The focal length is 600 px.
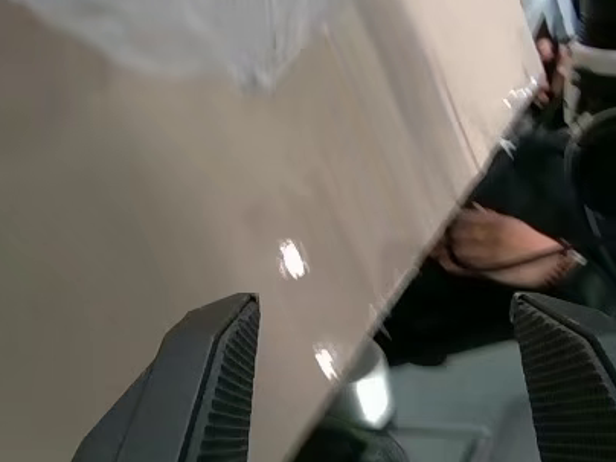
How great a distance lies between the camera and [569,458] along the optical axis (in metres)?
0.07

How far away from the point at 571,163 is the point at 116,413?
11.54 inches

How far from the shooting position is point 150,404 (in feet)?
0.23

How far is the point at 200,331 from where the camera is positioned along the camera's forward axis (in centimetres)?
8.2

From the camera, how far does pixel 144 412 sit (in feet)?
0.22

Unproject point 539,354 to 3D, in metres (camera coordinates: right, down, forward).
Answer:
(0.035, 0.019, 0.090)

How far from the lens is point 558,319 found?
0.09 meters

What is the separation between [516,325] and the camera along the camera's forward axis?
101mm

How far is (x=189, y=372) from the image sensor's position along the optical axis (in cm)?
7.2

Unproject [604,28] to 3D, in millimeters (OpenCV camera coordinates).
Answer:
(144, -99, 293)

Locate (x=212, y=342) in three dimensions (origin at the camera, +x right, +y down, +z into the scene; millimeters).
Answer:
(-12, 15, 78)

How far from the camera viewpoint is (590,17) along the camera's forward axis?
0.986 feet

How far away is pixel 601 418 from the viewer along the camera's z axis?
68 millimetres
